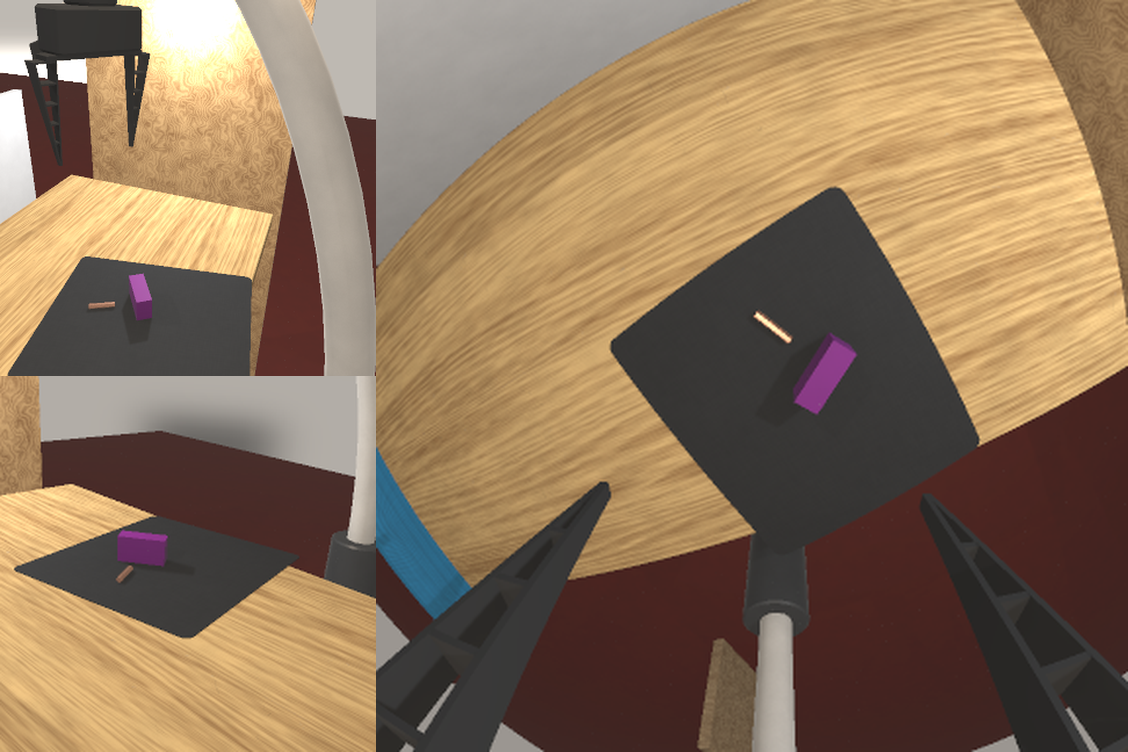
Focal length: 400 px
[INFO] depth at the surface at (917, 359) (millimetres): 374
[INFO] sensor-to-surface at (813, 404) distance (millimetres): 357
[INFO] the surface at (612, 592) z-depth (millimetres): 1641
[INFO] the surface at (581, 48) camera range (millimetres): 389
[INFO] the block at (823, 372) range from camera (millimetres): 348
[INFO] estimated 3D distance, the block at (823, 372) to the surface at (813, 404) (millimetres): 30
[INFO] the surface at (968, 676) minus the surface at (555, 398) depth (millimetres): 1347
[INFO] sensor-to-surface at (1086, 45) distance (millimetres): 264
